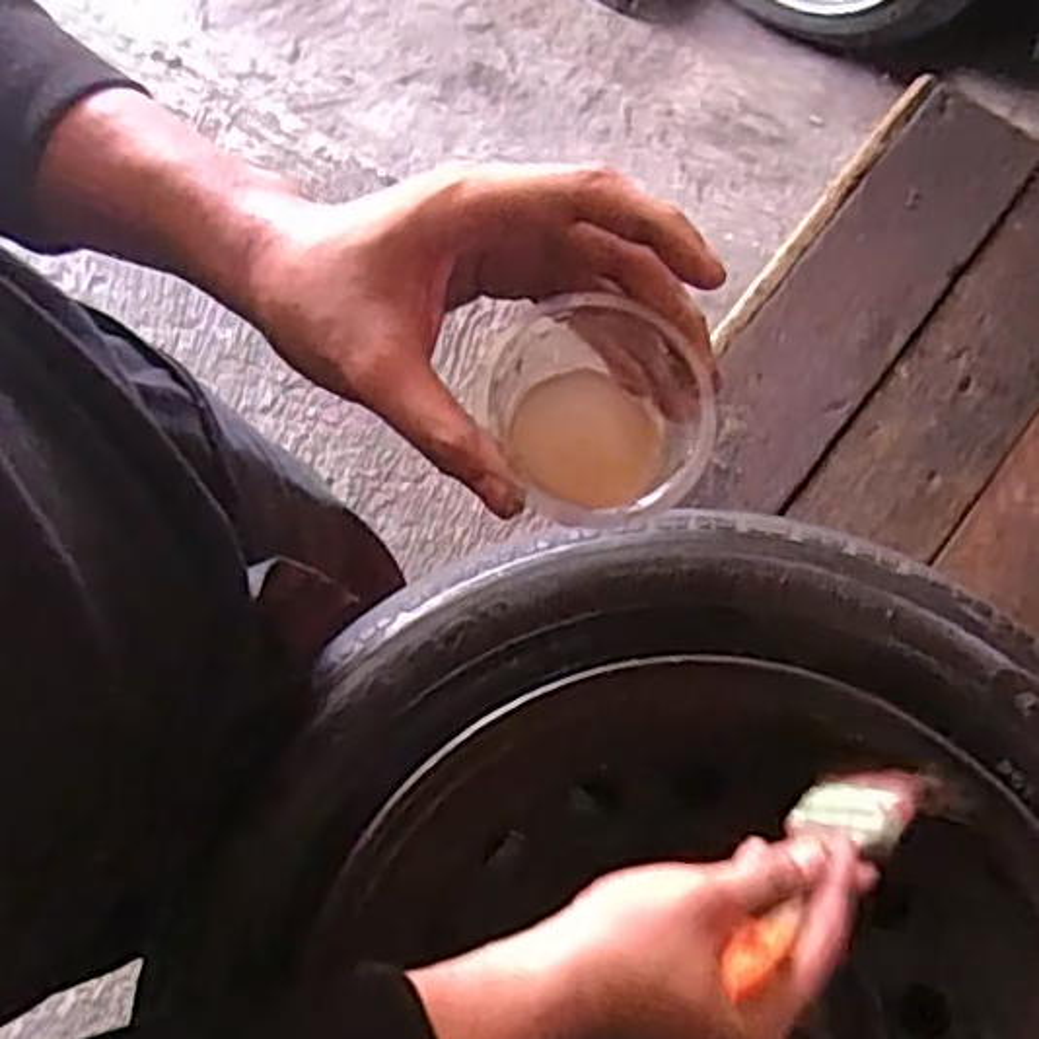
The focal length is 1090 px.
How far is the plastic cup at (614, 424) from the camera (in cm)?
35.6
